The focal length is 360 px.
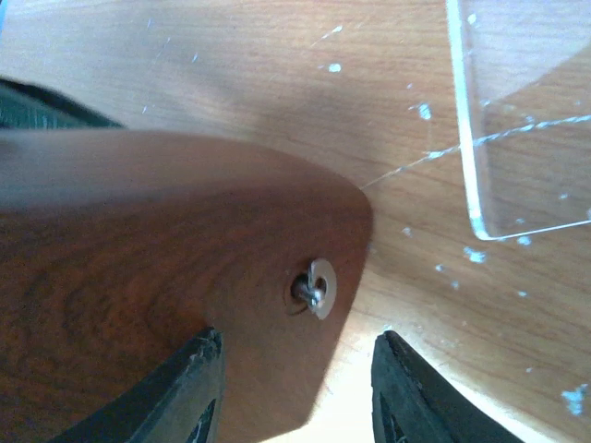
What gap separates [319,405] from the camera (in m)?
0.151

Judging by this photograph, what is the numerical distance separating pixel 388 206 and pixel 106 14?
295 mm

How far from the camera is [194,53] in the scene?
0.222 m

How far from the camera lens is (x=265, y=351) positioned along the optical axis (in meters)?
0.115

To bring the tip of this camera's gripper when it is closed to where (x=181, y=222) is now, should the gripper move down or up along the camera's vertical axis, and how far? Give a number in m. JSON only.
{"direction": "up", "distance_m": 0.032}

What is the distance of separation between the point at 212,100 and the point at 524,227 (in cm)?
16.8

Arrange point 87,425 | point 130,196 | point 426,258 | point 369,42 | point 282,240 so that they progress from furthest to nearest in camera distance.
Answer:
point 369,42 → point 426,258 → point 282,240 → point 130,196 → point 87,425

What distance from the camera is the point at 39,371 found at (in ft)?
0.217

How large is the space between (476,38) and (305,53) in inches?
2.99

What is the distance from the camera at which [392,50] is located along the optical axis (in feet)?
0.480

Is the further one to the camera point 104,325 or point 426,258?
point 426,258

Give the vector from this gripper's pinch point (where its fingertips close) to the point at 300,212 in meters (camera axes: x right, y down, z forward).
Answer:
(0.000, -0.035, 0.013)

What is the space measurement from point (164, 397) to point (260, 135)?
143 millimetres

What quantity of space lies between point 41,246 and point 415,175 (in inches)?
4.66

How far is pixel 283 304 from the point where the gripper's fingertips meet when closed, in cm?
1.9

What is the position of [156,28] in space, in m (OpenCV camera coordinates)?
(-0.097, -0.134, 0.249)

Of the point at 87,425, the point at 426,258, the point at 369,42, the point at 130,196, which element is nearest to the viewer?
the point at 87,425

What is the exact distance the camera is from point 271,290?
0.350 ft

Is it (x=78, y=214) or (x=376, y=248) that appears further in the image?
(x=376, y=248)

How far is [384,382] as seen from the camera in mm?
87

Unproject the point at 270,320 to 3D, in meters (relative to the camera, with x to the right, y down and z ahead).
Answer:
(-0.008, 0.031, 0.111)

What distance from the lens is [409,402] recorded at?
0.069 meters

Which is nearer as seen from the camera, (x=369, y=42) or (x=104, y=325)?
(x=104, y=325)

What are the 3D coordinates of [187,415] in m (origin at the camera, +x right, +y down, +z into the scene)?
(-0.022, 0.040, 0.073)

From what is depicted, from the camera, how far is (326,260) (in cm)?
12.2

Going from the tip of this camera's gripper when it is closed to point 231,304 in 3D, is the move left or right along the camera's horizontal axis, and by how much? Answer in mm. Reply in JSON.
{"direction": "left", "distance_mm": 18}
